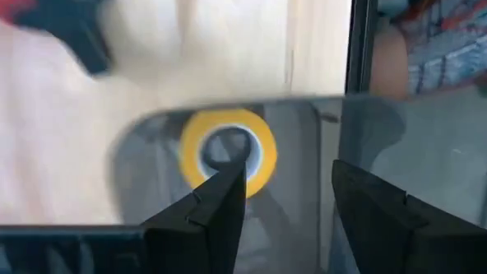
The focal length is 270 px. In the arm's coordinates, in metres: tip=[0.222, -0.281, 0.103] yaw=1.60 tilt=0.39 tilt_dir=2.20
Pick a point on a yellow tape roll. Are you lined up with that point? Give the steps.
Yellow tape roll: at (209, 121)
Spot straight below the gripper: (237, 136)
Gap right in the image ≈ -0.022 m
Gap up in the image ≈ 0.014 m
Image right, in the arm's axes = (cos(yaw), sin(yaw)) = (cos(1.60), sin(1.60)) = (-0.029, 1.000)
Image up, in the arm's axes = (-sin(yaw), cos(yaw)) = (-1.000, -0.029)
Move = gap right × image right + gap up × image up = -0.022 × (-0.029, 1.000) + 0.014 × (-1.000, -0.029) = (-0.013, -0.022) m
Goal = tip + move = (0.222, -0.281) + (-0.013, -0.022) = (0.209, -0.303) m
Length of the move = √((-0.013)² + (-0.022)²) = 0.026 m
Lined up (within 0.02 m)? 0.026 ≥ 0.02, so no
